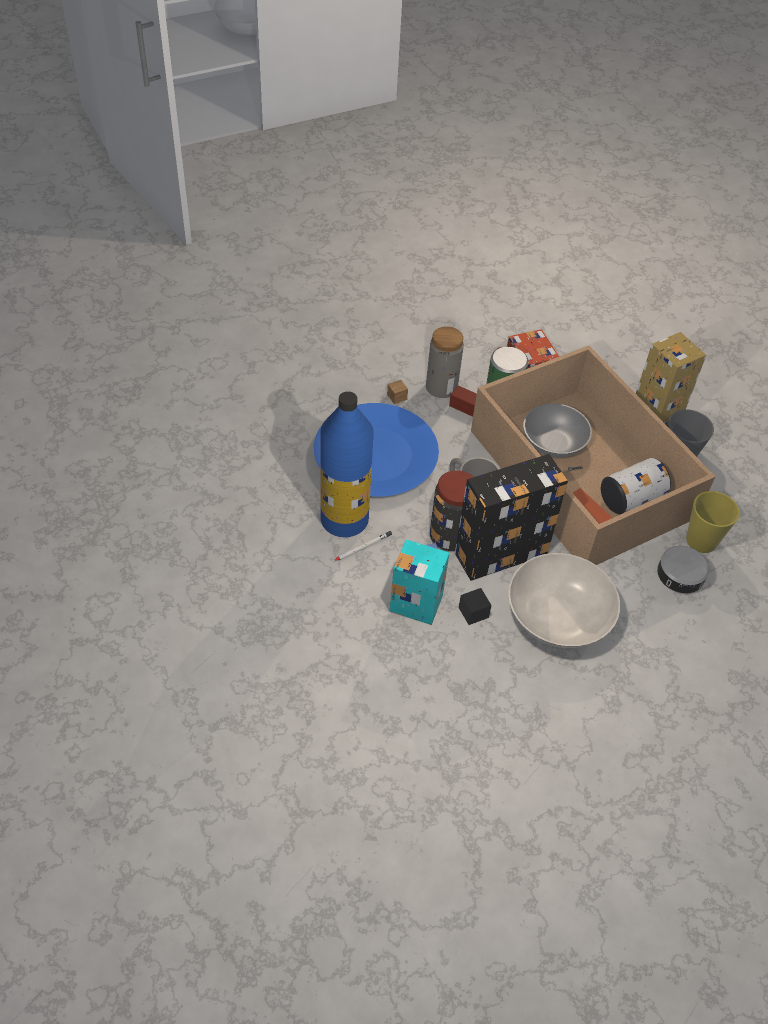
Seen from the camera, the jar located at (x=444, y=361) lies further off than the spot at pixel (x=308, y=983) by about 2.0 ft.
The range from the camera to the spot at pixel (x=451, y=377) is 6.9 ft.
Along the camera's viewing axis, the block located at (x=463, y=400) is 6.9 ft out.
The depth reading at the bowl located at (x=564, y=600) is 6.1 ft.
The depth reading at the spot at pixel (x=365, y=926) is 4.9 ft.
